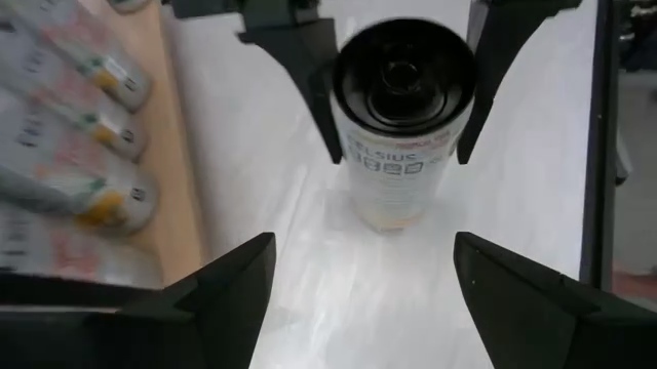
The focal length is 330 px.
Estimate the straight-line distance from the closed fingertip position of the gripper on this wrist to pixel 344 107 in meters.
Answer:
0.049

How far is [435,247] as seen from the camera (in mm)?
254

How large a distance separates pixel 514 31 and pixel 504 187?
0.526 feet

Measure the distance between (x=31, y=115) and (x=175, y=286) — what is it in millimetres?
181

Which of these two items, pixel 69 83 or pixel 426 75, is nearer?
pixel 426 75

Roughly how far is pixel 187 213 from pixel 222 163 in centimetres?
7.2

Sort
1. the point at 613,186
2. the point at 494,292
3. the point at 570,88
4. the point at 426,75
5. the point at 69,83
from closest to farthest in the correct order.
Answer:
the point at 494,292 → the point at 426,75 → the point at 69,83 → the point at 613,186 → the point at 570,88

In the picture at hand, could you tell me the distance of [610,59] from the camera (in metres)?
0.284

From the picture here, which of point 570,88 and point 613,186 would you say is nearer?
point 613,186

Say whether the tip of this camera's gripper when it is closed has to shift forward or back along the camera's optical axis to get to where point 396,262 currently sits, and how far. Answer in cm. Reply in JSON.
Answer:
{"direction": "forward", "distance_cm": 14.5}

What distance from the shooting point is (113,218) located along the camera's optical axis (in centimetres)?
22.7

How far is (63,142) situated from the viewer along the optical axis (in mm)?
191

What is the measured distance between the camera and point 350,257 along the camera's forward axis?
26.2cm

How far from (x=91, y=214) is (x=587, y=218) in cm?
34.5

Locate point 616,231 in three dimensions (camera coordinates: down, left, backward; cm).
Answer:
(3.2, -20.8, -24.0)

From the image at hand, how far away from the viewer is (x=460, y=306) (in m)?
0.236

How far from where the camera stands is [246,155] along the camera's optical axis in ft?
1.030

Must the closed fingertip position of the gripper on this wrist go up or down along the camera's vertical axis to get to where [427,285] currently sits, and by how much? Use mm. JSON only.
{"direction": "down", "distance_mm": 53}

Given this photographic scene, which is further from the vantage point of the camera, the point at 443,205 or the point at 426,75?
the point at 443,205

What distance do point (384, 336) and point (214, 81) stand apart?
0.299 m

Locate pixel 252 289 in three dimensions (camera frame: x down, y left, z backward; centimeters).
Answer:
(2.6, 2.0, -8.4)

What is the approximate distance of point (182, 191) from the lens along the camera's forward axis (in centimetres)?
26.6

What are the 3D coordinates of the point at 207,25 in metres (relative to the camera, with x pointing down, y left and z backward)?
(-0.192, 0.146, -0.390)

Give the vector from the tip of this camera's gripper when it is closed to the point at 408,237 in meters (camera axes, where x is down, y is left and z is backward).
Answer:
(0.020, -0.050, -0.151)

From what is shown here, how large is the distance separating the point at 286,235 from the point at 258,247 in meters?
0.189

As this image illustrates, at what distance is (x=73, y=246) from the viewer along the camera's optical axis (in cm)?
17.3

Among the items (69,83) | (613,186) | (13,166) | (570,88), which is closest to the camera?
(13,166)
